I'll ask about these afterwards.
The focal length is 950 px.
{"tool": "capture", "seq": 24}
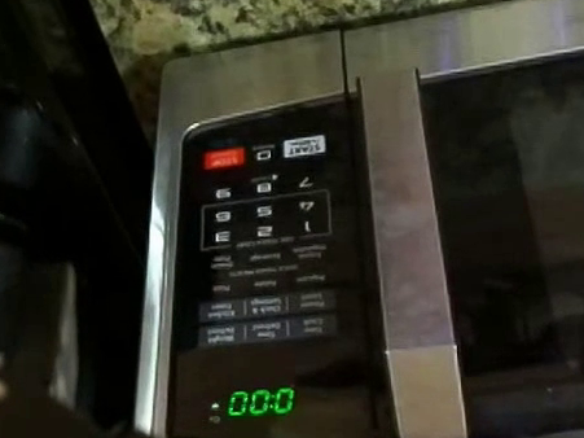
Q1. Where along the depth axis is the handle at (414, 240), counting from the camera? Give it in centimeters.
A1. 42.1 centimeters

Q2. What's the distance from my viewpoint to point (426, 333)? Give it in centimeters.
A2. 39.2 centimeters

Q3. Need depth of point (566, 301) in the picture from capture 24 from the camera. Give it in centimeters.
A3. 39.3 centimeters

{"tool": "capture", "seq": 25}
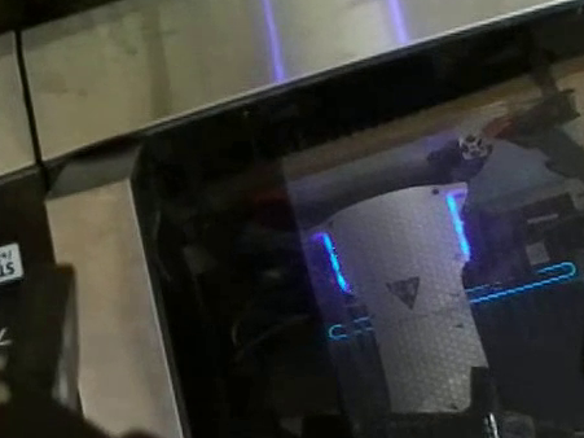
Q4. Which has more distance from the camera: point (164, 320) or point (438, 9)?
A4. Point (438, 9)

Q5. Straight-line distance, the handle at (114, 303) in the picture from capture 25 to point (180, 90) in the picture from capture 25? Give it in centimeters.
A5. 7.7 centimeters

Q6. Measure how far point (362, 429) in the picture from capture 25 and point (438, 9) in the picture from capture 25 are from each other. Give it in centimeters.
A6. 12.3 centimeters

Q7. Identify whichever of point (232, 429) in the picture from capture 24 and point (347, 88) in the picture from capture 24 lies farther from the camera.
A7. Point (347, 88) in the picture from capture 24

